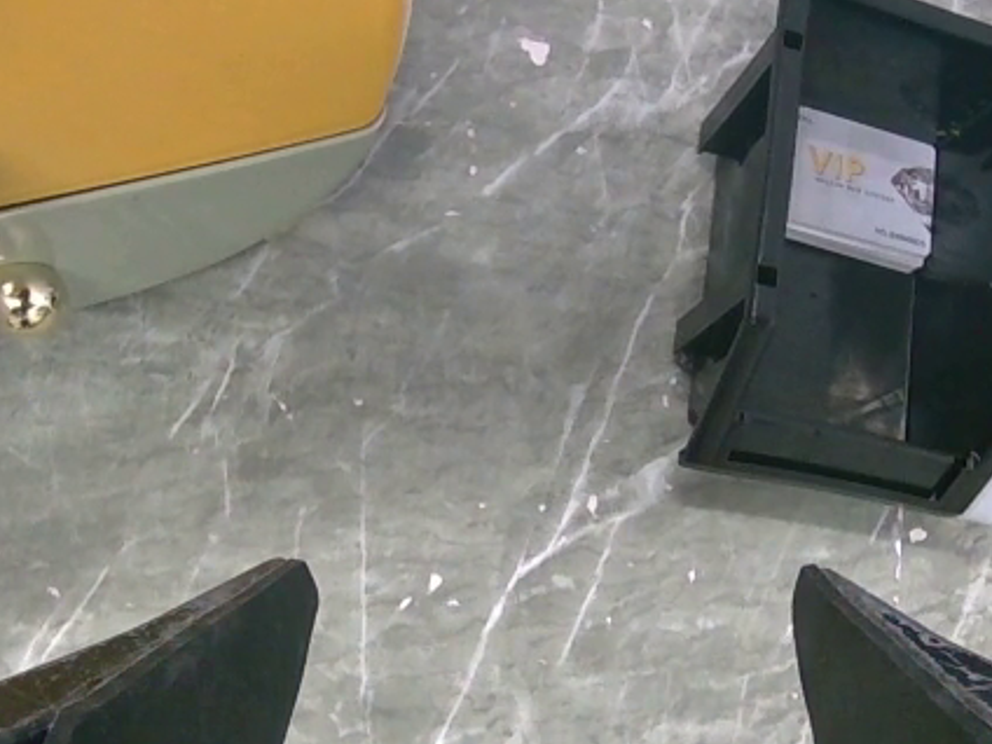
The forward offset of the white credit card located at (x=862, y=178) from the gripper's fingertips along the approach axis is 27 cm.
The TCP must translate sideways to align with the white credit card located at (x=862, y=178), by 11 cm to the right.
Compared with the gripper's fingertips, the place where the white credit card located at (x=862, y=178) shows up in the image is higher.
